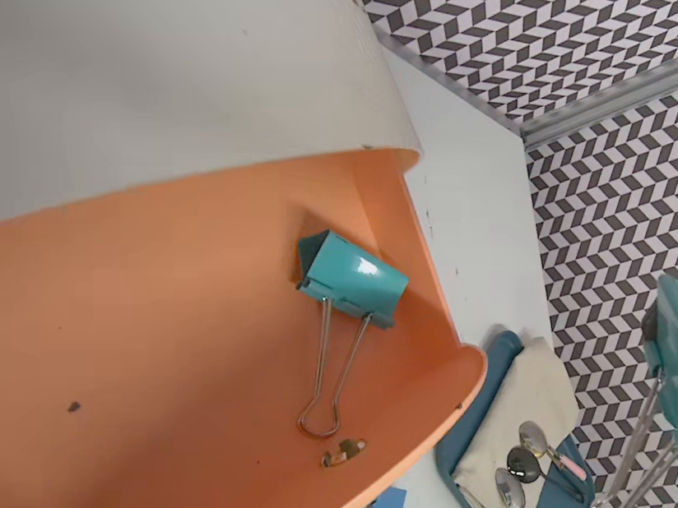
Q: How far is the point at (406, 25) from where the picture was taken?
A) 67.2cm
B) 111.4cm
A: A)
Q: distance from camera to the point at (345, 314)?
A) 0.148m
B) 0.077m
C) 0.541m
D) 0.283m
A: D)
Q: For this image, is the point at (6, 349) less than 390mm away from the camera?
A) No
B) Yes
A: B)
